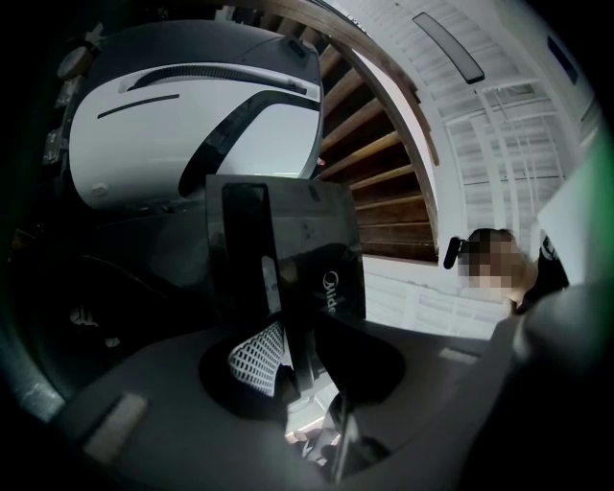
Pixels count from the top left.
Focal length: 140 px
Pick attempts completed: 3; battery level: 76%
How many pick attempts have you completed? I have completed 3 pick attempts.
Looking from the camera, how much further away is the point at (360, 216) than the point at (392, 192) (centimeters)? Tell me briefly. Estimated 60 cm.
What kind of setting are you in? I am indoors, in a room with white walls.
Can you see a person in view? Yes, on the right.
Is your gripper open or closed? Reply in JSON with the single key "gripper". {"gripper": "open"}
